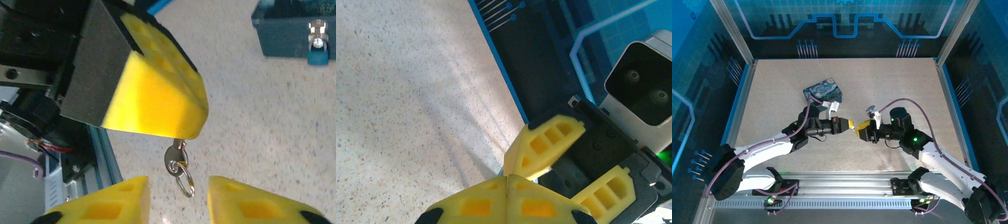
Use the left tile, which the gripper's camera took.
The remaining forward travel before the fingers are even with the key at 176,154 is 1.4 cm.
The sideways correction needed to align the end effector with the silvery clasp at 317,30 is 17.3 cm to the right.
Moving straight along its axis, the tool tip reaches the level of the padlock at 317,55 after 23.1 cm.
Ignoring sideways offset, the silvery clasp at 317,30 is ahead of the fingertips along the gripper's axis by 22.4 cm.
